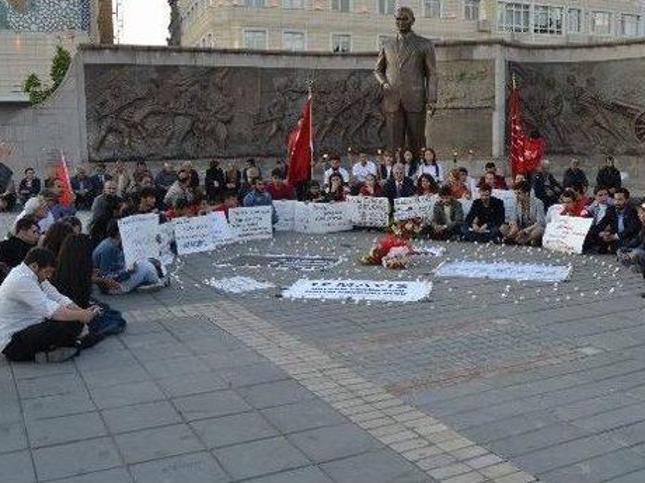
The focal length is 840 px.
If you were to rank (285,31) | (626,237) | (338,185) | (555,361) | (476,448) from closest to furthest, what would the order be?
(476,448) → (555,361) → (626,237) → (338,185) → (285,31)

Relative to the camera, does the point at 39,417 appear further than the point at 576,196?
No

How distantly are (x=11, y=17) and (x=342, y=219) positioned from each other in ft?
113

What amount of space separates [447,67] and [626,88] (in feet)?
15.6

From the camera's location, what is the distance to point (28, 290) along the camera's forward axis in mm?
7269

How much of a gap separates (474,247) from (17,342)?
8.65 m

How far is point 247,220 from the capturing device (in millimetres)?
15955

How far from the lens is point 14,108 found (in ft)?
155

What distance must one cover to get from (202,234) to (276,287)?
408 cm

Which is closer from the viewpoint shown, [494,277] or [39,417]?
[39,417]

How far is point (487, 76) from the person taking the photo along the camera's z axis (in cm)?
2256

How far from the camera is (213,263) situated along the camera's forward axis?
43.4 feet

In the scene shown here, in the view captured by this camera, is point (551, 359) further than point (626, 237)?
No

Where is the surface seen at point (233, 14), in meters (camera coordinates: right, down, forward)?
(-5.48, -14.01, 51.89)

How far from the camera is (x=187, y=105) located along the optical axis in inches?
889

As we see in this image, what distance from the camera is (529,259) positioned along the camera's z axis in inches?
505

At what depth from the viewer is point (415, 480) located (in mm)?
4869

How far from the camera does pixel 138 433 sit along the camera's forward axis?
5.74 m

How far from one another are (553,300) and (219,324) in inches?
152

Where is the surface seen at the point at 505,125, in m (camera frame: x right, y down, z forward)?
(5.04, -3.21, 22.82)

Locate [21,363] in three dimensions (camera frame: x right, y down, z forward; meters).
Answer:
(-2.67, 1.08, 7.58)

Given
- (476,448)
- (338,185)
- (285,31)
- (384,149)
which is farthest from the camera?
(285,31)

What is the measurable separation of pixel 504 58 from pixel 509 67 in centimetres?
41
